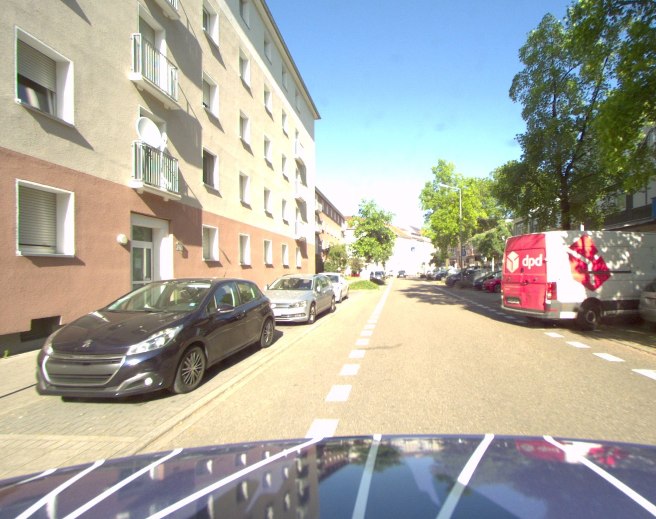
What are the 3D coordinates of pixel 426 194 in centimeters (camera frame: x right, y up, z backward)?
(1164, 749, -3729)

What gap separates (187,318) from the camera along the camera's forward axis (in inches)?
197

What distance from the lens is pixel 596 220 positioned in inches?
565

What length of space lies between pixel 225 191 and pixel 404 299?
35.8 feet

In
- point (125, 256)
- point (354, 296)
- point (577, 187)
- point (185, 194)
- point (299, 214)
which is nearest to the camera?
point (125, 256)

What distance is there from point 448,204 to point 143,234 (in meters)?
32.8

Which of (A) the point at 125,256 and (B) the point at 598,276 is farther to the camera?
(A) the point at 125,256

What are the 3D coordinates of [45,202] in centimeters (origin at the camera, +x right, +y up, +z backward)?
(-577, 116, -797)

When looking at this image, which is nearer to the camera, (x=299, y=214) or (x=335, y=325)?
(x=335, y=325)

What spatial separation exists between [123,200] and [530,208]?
54.1ft

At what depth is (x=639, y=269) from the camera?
759 centimetres

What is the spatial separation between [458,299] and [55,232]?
680 inches

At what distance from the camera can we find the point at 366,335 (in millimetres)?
8437

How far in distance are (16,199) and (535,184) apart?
18.1 m

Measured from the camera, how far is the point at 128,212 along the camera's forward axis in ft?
31.5

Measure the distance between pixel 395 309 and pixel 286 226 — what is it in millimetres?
10342

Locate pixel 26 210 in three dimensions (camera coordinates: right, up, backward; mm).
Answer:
(-5829, 943, -7599)

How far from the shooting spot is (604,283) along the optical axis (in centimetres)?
734

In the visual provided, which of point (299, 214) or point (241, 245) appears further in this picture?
point (299, 214)

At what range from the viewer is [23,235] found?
7527 mm

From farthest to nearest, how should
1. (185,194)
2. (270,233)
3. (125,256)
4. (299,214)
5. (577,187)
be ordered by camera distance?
(299,214)
(270,233)
(577,187)
(185,194)
(125,256)

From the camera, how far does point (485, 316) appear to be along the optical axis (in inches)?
442

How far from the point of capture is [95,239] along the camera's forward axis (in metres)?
8.65
